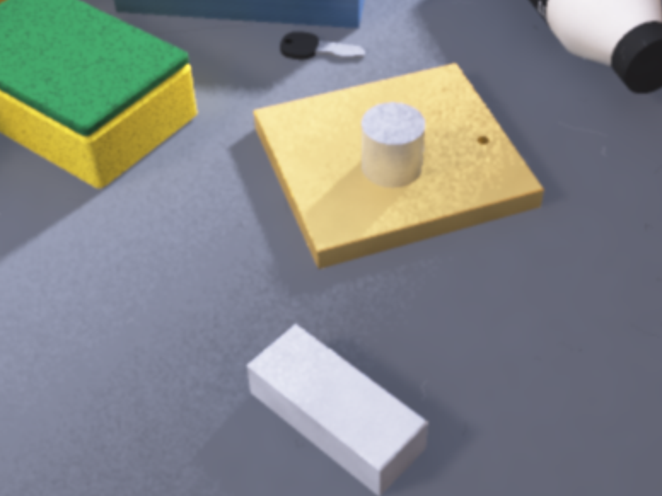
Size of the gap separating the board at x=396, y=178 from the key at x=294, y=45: 0.030 metres
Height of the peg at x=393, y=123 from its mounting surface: 0.024 metres
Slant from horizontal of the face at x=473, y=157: 0 deg
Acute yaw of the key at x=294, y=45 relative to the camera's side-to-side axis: 14 deg
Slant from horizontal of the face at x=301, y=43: 0 deg
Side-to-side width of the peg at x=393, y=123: 0.025 metres
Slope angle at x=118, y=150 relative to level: 90 deg
